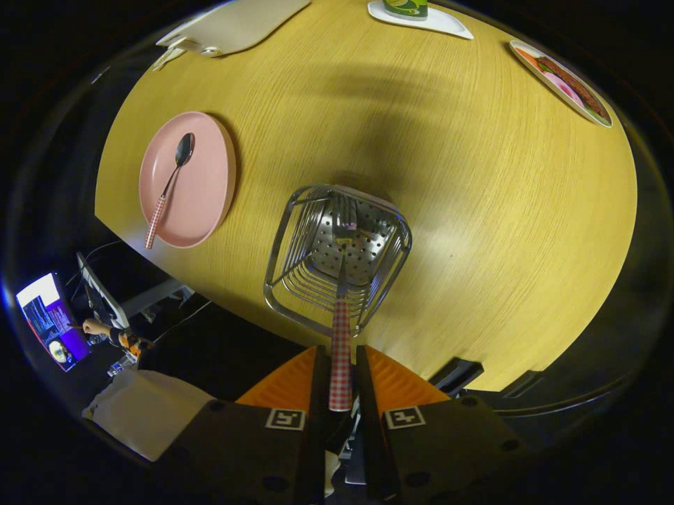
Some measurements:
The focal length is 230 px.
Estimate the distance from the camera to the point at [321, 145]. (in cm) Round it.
20cm.
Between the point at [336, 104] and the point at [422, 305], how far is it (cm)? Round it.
26cm.
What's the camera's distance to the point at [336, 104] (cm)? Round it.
18cm.
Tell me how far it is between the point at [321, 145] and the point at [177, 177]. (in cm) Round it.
21cm.
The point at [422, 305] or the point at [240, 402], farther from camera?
The point at [422, 305].
